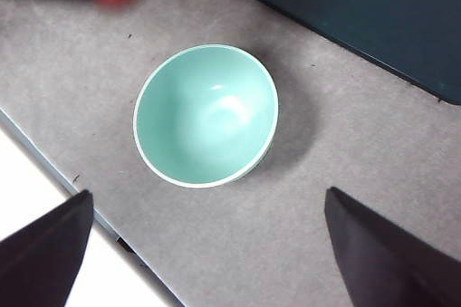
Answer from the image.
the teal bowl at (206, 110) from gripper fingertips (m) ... 0.26
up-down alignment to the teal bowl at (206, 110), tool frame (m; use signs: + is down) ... 0.07
